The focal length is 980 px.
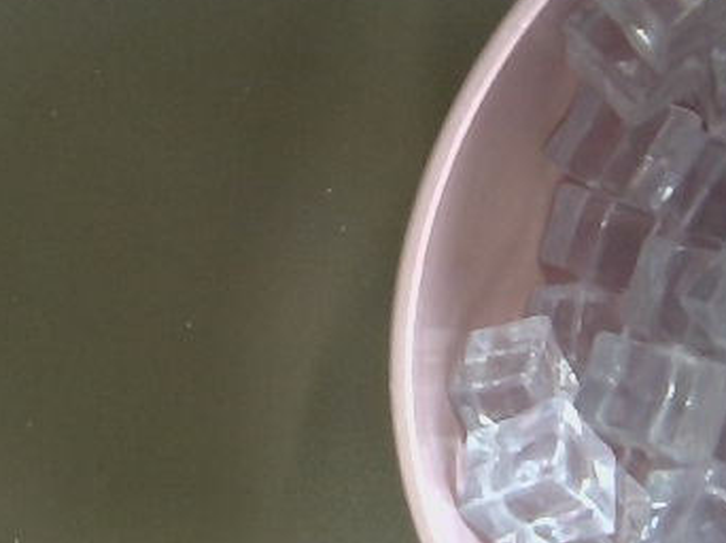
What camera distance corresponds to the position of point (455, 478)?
204 millimetres

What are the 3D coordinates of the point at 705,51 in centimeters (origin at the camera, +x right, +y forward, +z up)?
(6.7, 20.1, 4.4)

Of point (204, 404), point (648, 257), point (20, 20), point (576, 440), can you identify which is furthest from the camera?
point (204, 404)

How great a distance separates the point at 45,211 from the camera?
0.260 metres

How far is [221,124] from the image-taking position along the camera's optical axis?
256mm

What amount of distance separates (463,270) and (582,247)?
33 mm

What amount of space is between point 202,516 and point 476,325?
0.333ft

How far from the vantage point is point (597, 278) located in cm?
23.5

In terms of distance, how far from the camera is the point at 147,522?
0.909 ft

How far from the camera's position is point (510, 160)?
23.4 cm

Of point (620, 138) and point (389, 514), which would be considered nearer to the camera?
point (620, 138)

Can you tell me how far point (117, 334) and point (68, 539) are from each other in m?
0.063

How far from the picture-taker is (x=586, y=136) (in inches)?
9.22

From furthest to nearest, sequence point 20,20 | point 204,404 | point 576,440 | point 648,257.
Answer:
point 204,404
point 20,20
point 648,257
point 576,440

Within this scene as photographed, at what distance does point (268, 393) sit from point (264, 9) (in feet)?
0.339

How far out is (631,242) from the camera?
0.757ft

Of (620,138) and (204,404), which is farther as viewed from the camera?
(204,404)

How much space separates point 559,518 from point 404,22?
0.418ft

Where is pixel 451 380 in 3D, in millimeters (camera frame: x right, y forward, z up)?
(19, 217, -24)

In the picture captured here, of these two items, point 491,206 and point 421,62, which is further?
point 421,62

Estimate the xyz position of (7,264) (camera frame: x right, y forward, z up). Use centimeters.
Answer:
(-9.8, 26.2, 0.2)

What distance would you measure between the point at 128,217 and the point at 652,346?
0.445 feet

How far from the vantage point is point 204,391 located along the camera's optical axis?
0.886ft
